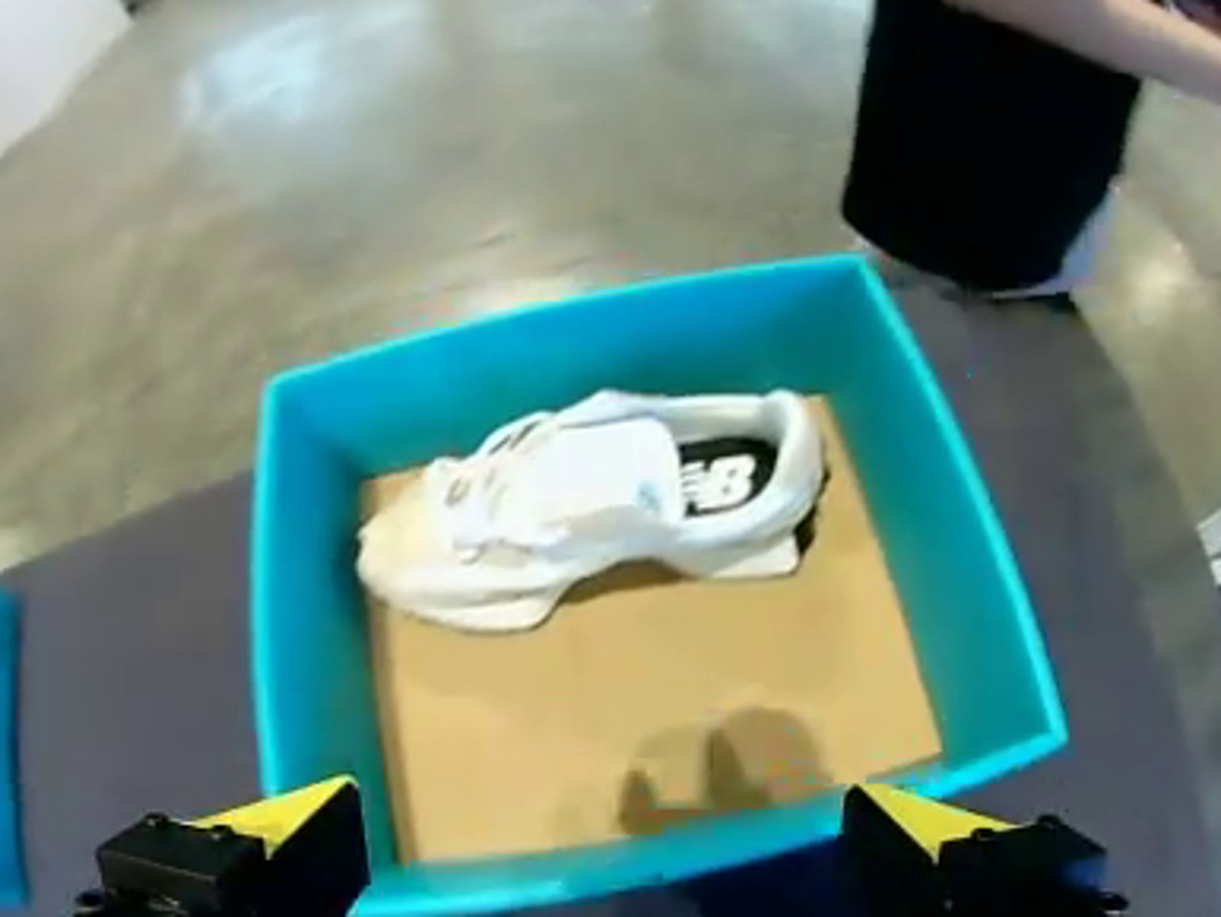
**Question:** camera to the tongue located at (594, 468) distance pls
Report lengths in millimetres.
**Answer:** approx. 362 mm

**Question:** So how far away from us is the teal box located at (810, 325) in this picture in millimetres?
**Answer:** approx. 406 mm

**Question:** What's the physical length of the tongue located at (594, 468) in millimetres?
**Answer:** approx. 86 mm

